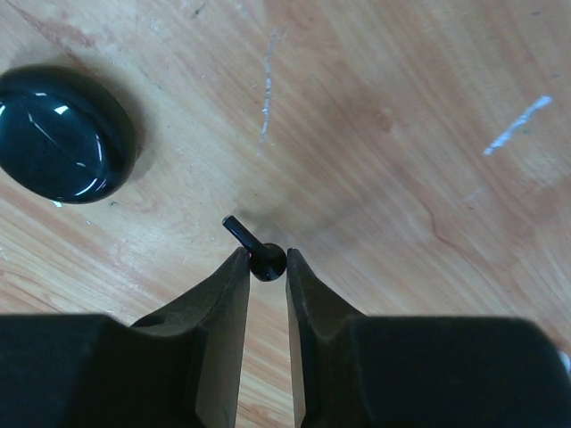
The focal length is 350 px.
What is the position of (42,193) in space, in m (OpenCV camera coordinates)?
(-0.087, -0.007, 0.124)

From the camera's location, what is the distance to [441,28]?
0.11m

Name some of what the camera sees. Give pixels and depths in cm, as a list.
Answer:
- black earbud [258,248]: 14.5 cm

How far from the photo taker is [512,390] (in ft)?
0.10

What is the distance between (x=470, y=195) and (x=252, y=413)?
0.21 meters

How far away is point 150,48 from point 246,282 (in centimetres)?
9.4

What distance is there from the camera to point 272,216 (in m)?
0.15

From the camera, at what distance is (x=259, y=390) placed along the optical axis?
0.23 meters

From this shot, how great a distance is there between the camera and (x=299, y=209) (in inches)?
5.81

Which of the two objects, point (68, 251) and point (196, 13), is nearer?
point (196, 13)

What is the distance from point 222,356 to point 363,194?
0.08m

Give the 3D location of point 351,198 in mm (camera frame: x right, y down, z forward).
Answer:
(28, -5, 144)

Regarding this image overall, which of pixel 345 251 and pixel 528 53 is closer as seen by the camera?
pixel 528 53

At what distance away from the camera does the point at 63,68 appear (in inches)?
4.35

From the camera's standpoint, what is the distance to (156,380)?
0.05m

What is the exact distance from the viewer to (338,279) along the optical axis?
0.17m

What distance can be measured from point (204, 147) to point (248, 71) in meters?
0.03

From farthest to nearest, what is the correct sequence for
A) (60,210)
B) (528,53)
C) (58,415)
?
(60,210)
(528,53)
(58,415)
